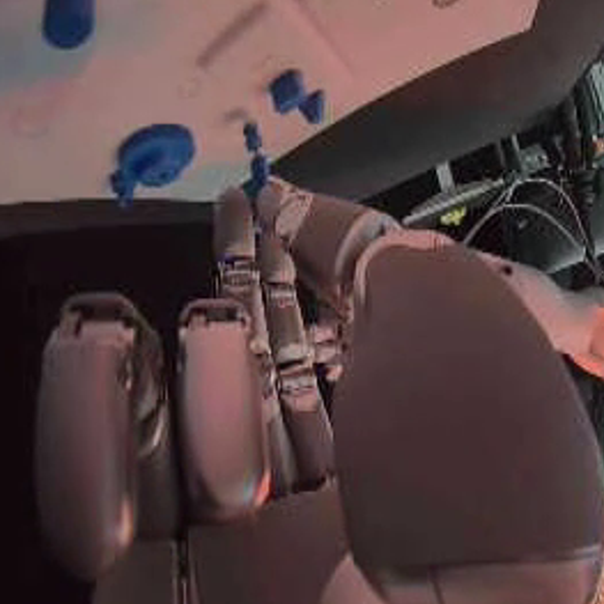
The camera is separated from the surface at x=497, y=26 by 193 millimeters.
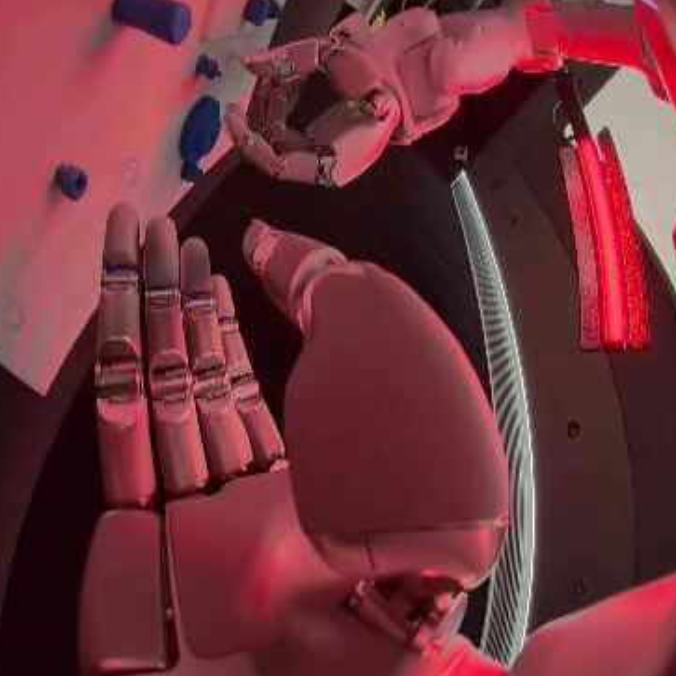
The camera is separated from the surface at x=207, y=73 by 150 millimeters.
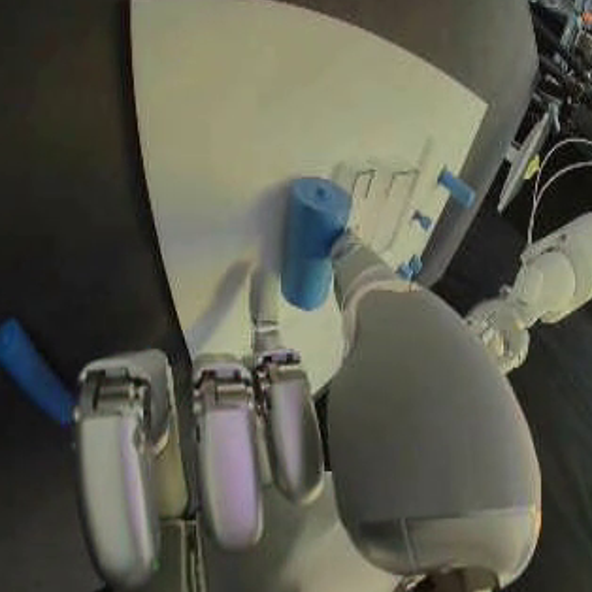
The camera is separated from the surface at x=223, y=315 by 161 millimeters.
